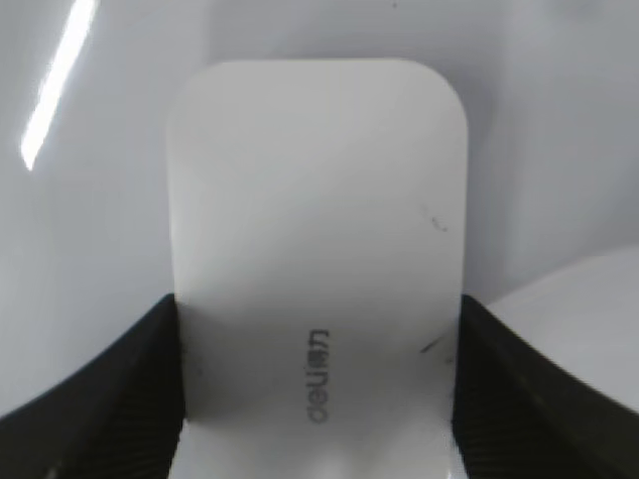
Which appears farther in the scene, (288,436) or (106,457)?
(288,436)

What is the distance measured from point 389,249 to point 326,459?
5.0cm

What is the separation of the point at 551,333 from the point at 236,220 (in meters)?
0.09

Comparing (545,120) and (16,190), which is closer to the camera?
(545,120)

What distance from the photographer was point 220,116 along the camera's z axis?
9.6 cm

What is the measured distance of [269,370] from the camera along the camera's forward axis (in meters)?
0.11

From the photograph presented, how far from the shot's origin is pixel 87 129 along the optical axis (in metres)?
0.13

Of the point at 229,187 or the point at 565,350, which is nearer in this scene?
the point at 229,187

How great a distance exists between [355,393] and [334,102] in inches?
2.41

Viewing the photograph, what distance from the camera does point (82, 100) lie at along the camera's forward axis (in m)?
0.13

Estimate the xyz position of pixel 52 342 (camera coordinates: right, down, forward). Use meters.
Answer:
(-0.082, 0.032, 0.155)

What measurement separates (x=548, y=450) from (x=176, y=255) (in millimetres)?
75

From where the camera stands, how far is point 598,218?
0.399 ft

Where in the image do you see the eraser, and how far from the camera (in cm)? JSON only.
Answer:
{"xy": [317, 230], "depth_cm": 10.0}

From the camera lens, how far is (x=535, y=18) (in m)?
0.11

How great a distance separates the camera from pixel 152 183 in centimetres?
13.2

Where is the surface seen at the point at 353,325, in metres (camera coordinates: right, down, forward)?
(0.007, 0.018, 0.104)

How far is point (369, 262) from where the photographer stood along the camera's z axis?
101 millimetres
